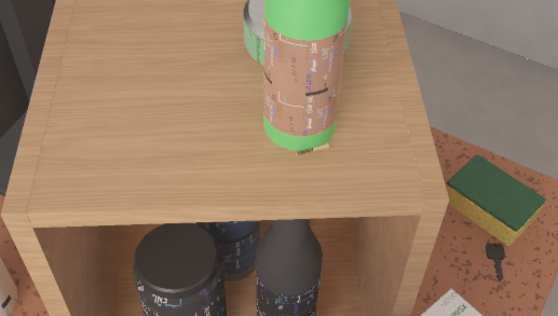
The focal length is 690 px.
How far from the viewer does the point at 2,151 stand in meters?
0.885

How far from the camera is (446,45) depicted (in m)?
1.982

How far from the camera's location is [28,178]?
46.9 centimetres

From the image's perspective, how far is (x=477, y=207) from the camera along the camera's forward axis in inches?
32.16

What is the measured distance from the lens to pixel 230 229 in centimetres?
68.4

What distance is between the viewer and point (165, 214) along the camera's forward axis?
459 mm

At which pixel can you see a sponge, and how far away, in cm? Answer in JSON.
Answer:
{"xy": [493, 200], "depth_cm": 81.5}

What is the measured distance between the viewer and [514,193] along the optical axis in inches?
32.35

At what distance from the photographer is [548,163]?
1699 millimetres

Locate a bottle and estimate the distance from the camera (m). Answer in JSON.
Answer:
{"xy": [287, 283], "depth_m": 0.604}

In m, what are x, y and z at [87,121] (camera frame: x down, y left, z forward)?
(-0.027, 0.139, 0.505)

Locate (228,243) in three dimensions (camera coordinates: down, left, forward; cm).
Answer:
(8.6, 5.1, 70.3)
